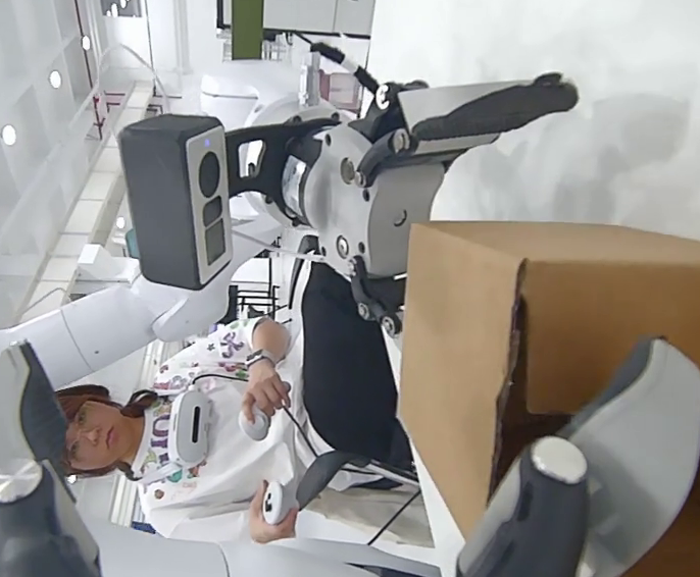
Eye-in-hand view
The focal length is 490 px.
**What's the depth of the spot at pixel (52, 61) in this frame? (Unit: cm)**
about 598.6 centimeters

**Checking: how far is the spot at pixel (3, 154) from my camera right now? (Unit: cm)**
about 531.3 centimeters

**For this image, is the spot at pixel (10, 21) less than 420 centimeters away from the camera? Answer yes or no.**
no

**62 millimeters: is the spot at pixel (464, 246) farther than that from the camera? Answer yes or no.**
yes

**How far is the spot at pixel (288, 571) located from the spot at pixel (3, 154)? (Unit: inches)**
about 258.4 inches

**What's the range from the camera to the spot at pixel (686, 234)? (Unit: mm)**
about 161 millimeters

